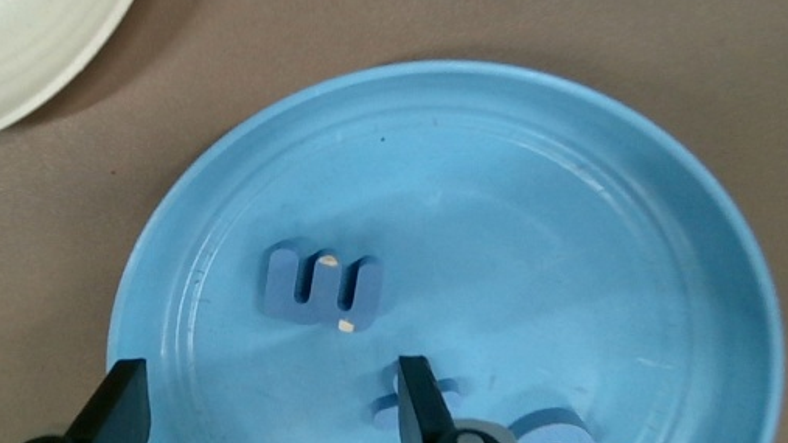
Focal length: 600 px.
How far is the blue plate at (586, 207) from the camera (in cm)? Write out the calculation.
Real size ≈ 19.0 cm
Opposite edges: (115, 296), (776, 296)
Apparent size = 776 - 115 = 661 px
Distance from the camera = focal length * real size / apparent size = 600 * 19.0 / 661 = 17.2 cm
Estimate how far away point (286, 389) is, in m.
0.206
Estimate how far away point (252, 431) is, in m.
0.208
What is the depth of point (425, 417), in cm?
12.2
